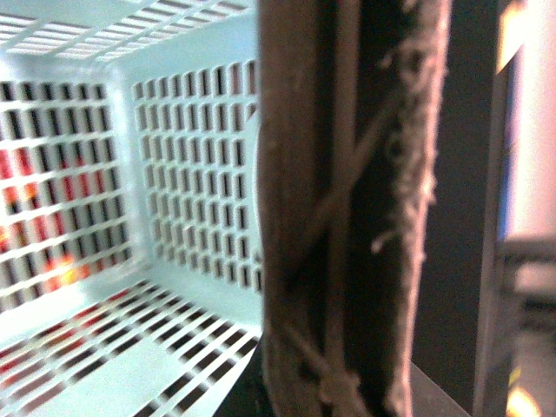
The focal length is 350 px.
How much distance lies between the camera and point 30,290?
0.897ft

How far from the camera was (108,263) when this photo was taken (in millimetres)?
319

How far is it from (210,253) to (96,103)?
159 millimetres

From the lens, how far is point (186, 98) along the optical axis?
10.83 inches

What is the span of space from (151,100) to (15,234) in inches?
5.88

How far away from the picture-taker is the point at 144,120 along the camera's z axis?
30.2cm

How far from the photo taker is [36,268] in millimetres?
274

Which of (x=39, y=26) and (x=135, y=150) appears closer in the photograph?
(x=39, y=26)

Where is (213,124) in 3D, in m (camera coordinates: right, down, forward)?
(-0.051, -0.070, 0.272)

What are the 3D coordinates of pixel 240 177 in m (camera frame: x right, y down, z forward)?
(-0.030, -0.029, 0.277)

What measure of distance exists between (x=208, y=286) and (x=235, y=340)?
62 millimetres

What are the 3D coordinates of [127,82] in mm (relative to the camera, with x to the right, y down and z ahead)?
(-129, -112, 296)

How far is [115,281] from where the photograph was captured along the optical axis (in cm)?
32.5

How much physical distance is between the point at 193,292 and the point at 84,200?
12.2 cm

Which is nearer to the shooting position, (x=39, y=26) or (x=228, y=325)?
(x=39, y=26)

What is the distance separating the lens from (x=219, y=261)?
30.8 centimetres

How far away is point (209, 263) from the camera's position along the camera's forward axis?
312 millimetres

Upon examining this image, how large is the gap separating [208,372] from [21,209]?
0.188m

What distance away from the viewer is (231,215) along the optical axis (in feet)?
0.951

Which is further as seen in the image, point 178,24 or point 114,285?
point 114,285

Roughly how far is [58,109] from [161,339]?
0.198 meters
